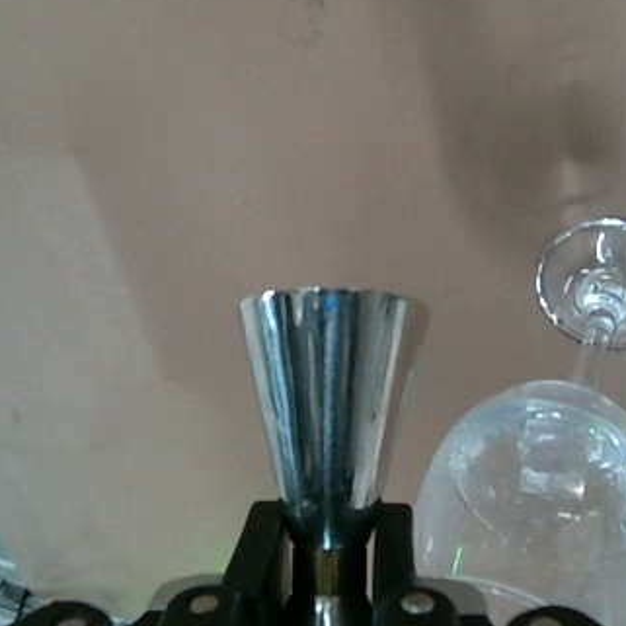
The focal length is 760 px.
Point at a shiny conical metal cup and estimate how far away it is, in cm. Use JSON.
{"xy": [334, 352], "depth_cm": 14.1}
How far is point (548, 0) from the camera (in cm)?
29.5
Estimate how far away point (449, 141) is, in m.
0.342
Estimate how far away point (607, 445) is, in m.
0.230
